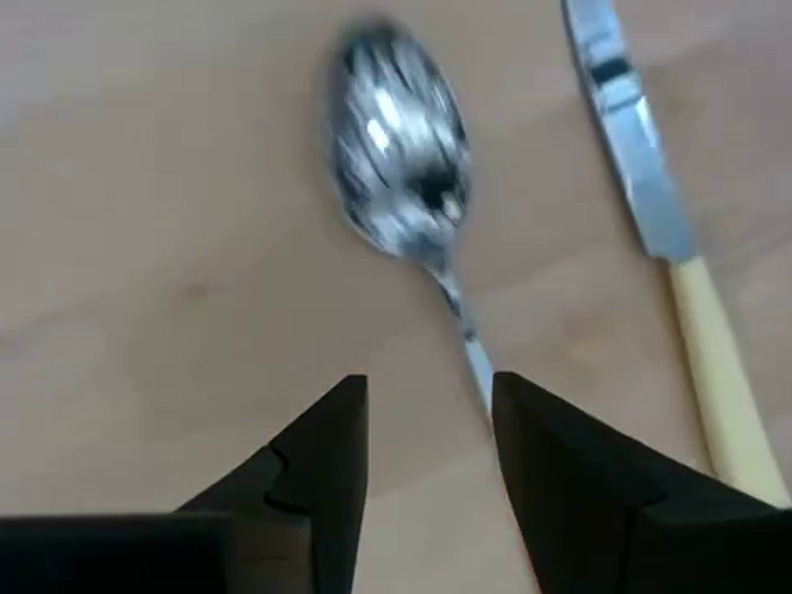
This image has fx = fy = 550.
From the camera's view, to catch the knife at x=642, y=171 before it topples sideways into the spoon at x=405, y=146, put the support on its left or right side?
left
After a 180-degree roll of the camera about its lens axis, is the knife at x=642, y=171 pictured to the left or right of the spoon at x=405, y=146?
left
